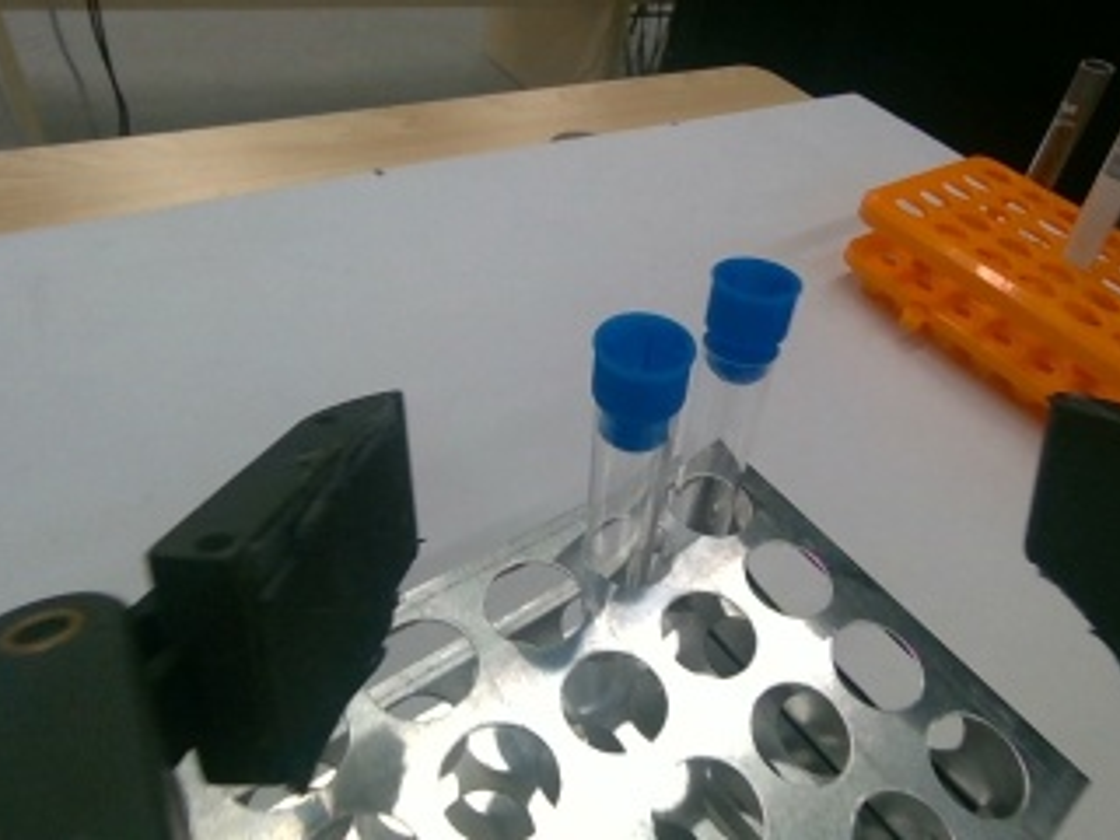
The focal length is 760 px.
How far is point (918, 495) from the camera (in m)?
0.29
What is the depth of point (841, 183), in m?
0.47
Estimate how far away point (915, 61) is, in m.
1.18
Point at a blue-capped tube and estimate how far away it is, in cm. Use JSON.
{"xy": [642, 341], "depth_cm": 12.2}
